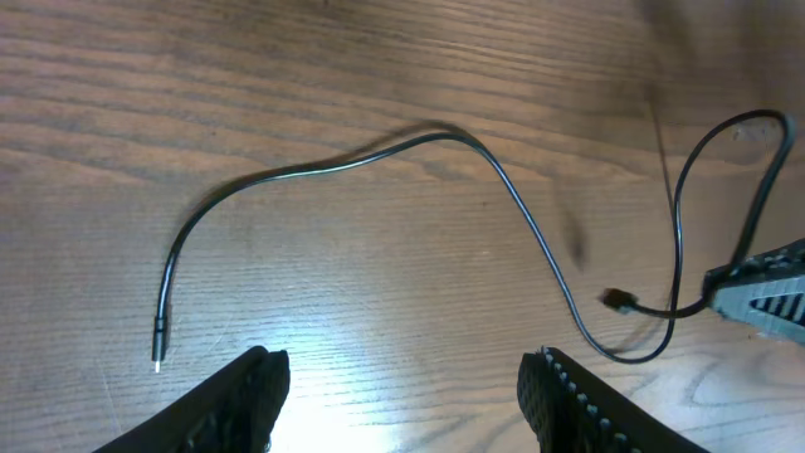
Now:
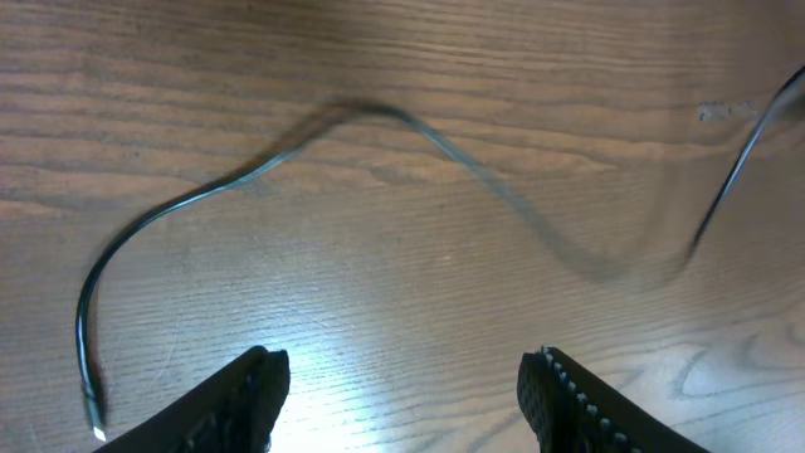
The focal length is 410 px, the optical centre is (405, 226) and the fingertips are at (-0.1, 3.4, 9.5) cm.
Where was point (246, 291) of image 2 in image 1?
[300, 269]
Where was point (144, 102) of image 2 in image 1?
[224, 85]
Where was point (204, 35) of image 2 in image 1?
[282, 27]
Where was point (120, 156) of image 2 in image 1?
[199, 134]
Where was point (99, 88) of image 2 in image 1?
[186, 70]
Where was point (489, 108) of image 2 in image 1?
[536, 114]
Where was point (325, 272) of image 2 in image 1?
[373, 257]
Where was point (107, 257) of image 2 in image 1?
[189, 227]
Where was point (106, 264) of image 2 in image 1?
[188, 234]
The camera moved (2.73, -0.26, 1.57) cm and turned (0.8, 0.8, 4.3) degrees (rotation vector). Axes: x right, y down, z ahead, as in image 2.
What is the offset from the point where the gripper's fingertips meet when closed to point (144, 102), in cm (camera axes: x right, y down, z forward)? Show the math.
Match in image 1: (224, 85)
Lens distortion: small
Without the rotation = (224, 85) rotated by (-0.8, -0.8, -4.3) degrees = (208, 105)
Shift in x = 208 - 144 = 64 px
Pixels from centre = 208 - 405 = -197 px
Depth = (focal length * move right - pixels from centre * move ahead) / shift = (410 * 2.73 - (-197) * 1.57) / 64 = (1119.3 - (-309.29)) / 64 = 1428.59 / 64 = 22.3 cm
Right of the camera: about -14.4 cm
Down from the camera: about -6.8 cm
From the fingertips = (right, down, depth) - fingertips = (-14.4, -6.8, 22.3) - (-0.1, 3.4, 9.5) = (-14.3, -10.2, 12.8) cm
Between the fingers? no
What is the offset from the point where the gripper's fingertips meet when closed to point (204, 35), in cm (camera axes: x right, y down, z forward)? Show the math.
Match in image 1: (282, 27)
Lens distortion: small
Without the rotation = (282, 27) rotated by (-0.8, -0.8, -4.3) degrees = (262, 43)
Shift in x = 262 - 204 = 58 px
Pixels from centre = 262 - 405 = -143 px
Depth = (focal length * move right - pixels from centre * move ahead) / shift = (410 * 2.73 - (-143) * 1.57) / 58 = (1119.3 - (-224.51)) / 58 = 1343.81 / 58 = 23.2 cm
Right of the camera: about -11.5 cm
Down from the camera: about -10.9 cm
From the fingertips = (right, down, depth) - fingertips = (-11.5, -10.9, 23.2) - (-0.1, 3.4, 9.5) = (-11.4, -14.3, 13.7) cm
Between the fingers? no
